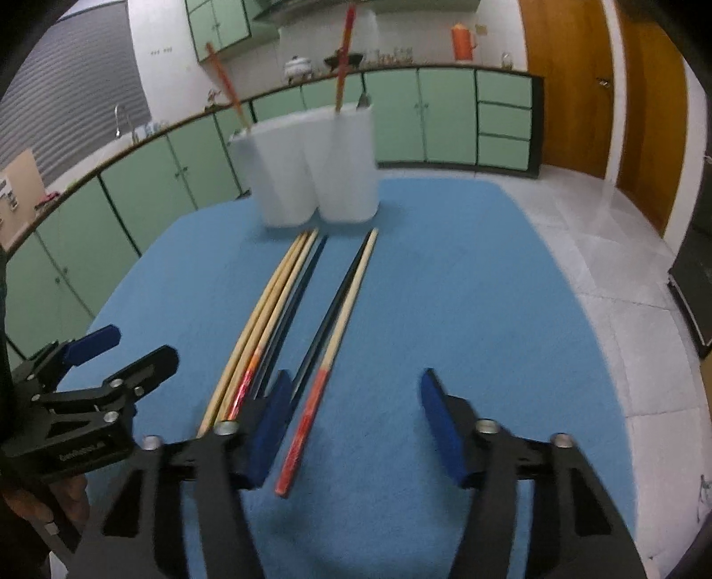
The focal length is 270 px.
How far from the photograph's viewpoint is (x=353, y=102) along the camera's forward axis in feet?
4.96

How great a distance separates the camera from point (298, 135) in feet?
0.72

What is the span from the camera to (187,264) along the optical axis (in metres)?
0.30

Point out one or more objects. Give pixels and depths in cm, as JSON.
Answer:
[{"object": "white two-compartment holder", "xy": [312, 169], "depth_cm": 25.1}, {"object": "red-ended chopstick", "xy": [312, 410], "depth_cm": 14.3}]

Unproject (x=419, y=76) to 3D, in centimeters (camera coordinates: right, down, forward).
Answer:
(40.4, -143.4, 125.1)

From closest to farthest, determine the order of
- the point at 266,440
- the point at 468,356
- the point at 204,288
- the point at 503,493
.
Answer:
the point at 503,493 → the point at 266,440 → the point at 468,356 → the point at 204,288

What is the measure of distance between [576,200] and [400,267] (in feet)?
6.12

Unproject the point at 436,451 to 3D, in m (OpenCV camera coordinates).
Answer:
(0.041, 0.075, 0.120)

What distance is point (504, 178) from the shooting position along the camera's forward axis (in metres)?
1.53

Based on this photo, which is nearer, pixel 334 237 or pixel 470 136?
pixel 334 237

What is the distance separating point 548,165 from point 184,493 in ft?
9.03

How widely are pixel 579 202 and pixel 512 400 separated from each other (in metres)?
1.90

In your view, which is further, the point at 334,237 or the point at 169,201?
the point at 169,201

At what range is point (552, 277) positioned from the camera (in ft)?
0.62

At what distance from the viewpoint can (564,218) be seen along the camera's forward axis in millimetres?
1126

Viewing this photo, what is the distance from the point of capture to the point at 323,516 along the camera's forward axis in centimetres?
10.3

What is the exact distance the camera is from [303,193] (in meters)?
0.28

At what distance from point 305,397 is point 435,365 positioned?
0.08 metres
